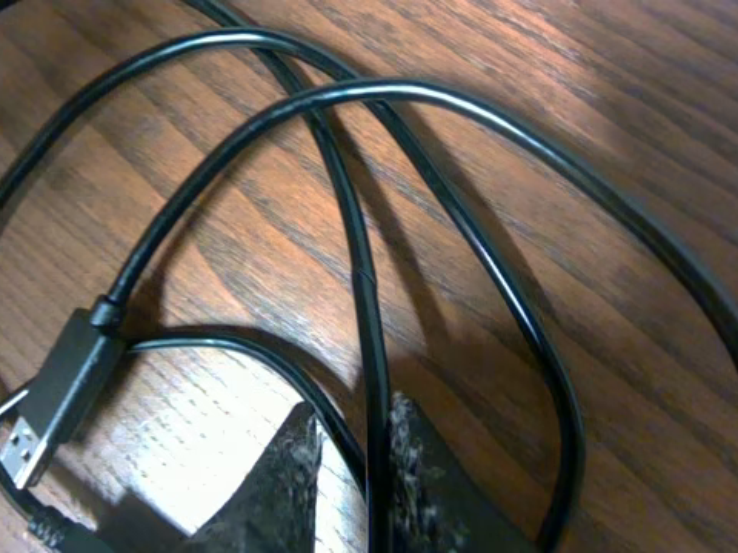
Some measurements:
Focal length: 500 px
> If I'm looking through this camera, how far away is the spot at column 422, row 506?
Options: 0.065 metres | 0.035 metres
0.065 metres
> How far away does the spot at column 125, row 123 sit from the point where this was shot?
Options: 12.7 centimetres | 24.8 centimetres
12.7 centimetres
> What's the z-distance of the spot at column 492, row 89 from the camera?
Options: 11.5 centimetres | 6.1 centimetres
11.5 centimetres
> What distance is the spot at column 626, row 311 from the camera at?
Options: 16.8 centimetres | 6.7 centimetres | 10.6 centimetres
10.6 centimetres
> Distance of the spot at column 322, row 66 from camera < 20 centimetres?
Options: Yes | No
Yes
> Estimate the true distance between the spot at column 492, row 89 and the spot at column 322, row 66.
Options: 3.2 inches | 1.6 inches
1.6 inches
